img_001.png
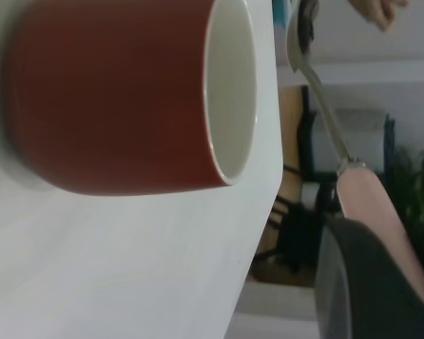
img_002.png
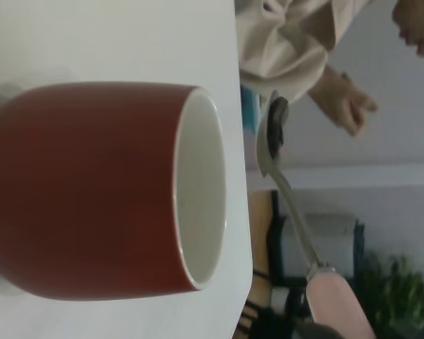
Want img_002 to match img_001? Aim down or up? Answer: down
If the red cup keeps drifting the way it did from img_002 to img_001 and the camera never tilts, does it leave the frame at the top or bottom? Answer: top
